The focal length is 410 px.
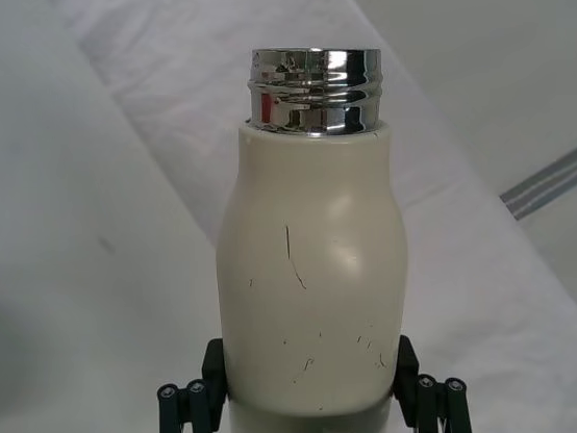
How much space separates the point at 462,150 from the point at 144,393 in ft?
1.383

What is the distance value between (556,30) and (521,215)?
30.5 centimetres

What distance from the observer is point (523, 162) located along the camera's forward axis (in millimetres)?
680

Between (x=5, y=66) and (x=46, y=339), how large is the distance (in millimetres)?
280

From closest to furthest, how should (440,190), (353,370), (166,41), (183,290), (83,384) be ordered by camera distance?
(353,370)
(83,384)
(183,290)
(440,190)
(166,41)

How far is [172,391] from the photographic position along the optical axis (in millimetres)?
148

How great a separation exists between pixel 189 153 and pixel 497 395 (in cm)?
51.0

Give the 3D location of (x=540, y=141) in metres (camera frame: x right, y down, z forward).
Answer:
(0.418, -0.126, 0.672)

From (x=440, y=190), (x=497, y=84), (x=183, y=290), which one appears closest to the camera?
(x=183, y=290)

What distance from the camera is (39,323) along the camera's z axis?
26.1 centimetres

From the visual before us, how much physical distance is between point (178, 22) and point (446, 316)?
524mm

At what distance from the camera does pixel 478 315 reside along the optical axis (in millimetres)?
495

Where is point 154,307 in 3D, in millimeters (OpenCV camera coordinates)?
(-116, 79, 356)

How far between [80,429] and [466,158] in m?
0.458

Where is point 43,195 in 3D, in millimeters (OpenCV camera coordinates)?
(-197, -17, 329)

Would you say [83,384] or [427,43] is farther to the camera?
[427,43]

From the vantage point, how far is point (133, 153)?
0.484 metres

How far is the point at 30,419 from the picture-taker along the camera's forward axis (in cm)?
22.3

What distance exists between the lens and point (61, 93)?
0.436 m

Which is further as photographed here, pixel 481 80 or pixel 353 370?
pixel 481 80

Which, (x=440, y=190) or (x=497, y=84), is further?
(x=497, y=84)

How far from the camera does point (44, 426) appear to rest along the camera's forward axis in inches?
8.93

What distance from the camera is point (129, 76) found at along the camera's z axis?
1.933ft
